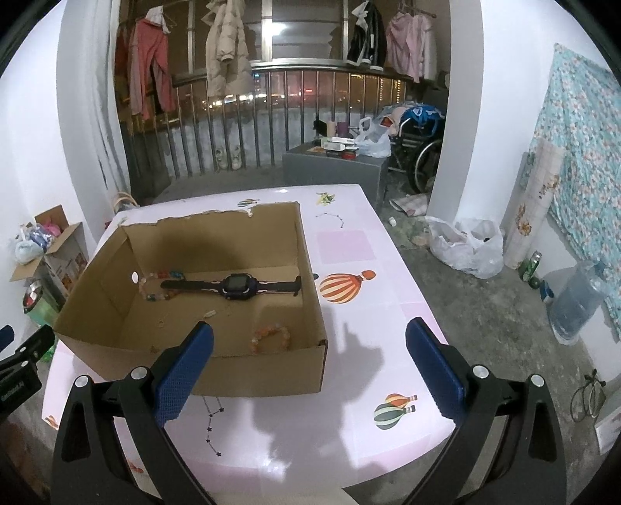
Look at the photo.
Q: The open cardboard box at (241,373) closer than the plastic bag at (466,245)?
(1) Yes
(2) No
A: (1) Yes
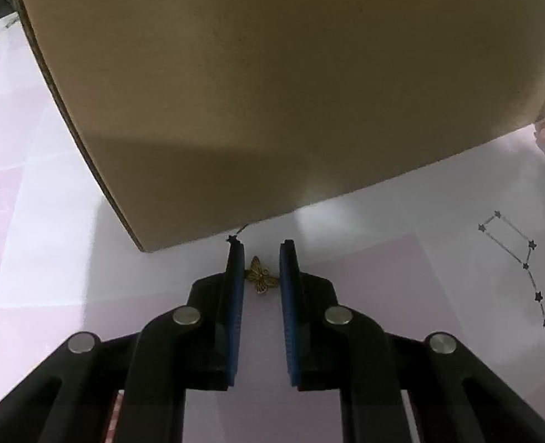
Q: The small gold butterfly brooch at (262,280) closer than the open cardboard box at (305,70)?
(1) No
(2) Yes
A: (1) No
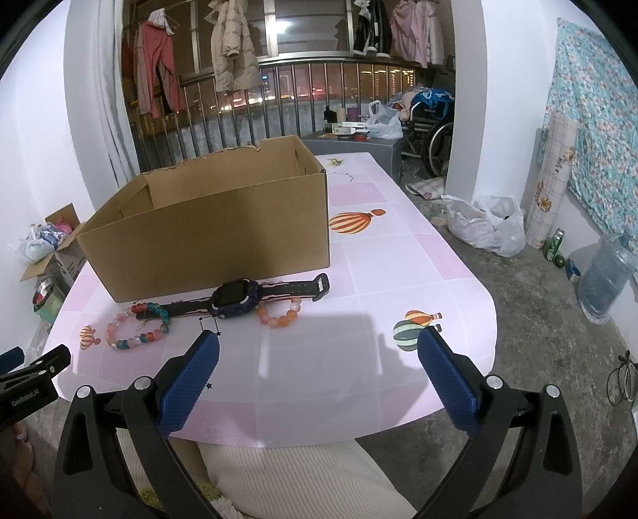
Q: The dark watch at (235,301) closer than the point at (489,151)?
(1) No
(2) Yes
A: (2) Yes
